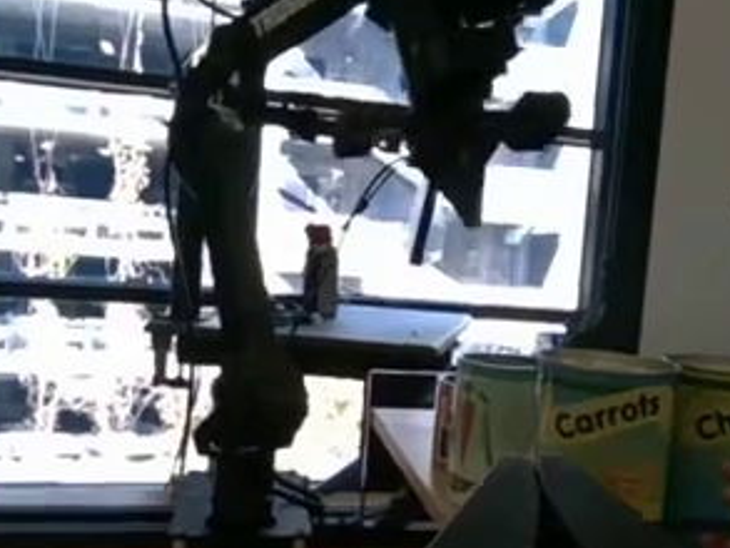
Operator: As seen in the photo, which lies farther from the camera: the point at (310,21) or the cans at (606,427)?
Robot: the point at (310,21)
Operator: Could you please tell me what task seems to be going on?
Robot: Possibly a robot handling cans
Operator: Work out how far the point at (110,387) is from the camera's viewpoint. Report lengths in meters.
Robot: ~2.89m
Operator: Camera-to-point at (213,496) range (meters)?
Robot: ~0.76m
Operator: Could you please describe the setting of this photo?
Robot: It is an indoor space in front of large, bright windows.
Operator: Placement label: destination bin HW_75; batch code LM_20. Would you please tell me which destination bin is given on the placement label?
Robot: HW_75
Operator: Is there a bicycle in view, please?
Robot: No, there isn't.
